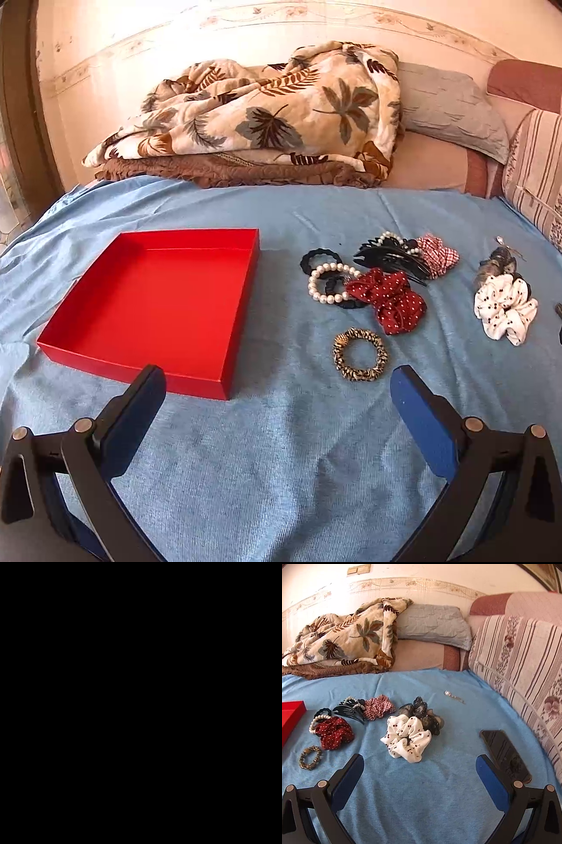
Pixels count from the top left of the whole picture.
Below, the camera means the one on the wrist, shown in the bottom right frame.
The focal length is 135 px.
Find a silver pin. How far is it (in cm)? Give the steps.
Location: (454, 697)
Edges: (444, 691), (464, 702)
Size in pixels = √((464 - 444)² + (702 - 691)²) = 23 px
Physical size ≈ 7.6 cm
Distance from the camera = focal length · physical size / size in pixels = 135 · 7.6 / 23 = 44.6 cm
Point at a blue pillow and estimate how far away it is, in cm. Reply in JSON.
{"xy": [433, 625], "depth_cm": 51.7}
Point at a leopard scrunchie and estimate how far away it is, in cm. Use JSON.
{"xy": [310, 758], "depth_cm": 20.1}
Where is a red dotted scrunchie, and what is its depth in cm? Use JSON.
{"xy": [336, 732], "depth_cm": 23.7}
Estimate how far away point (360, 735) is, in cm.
27.5
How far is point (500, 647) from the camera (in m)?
0.393
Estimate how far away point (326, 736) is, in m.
0.225
